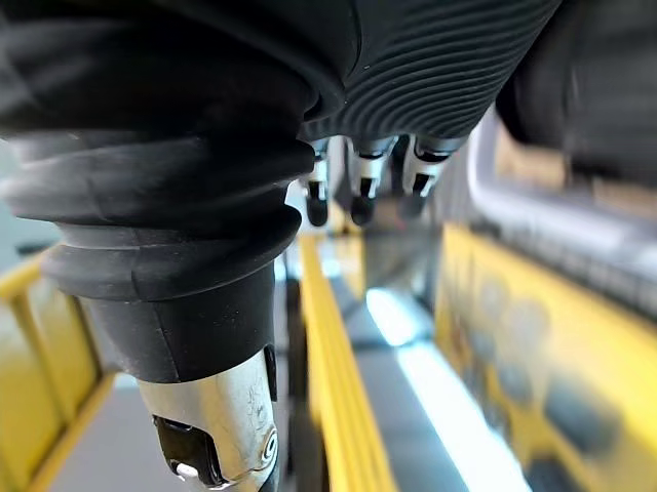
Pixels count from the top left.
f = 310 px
What's the camera's distance to point (x=190, y=127)? [centimetres] Return JSON. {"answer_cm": 4.9}
How far off is point (x=38, y=86) from whoever took this picture? [centimetres] Return JSON. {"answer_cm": 4.0}
How far apart are point (x=167, y=310) and point (x=262, y=334) in real space, point to point? [centimetres] Return JSON. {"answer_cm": 2.6}
Measure how far point (x=224, y=297) and point (x=190, y=127) are from each other. [centimetres] Return JSON. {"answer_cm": 3.4}
In this picture, how far from the camera is point (x=196, y=441)? [centimetres] Return JSON. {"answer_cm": 8.3}
How far from the camera would you say point (x=192, y=434) is? [centimetres] Return JSON. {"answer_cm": 8.2}
Estimate the camera's range to point (x=262, y=334). [centimetres] Return JSON. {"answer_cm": 8.2}
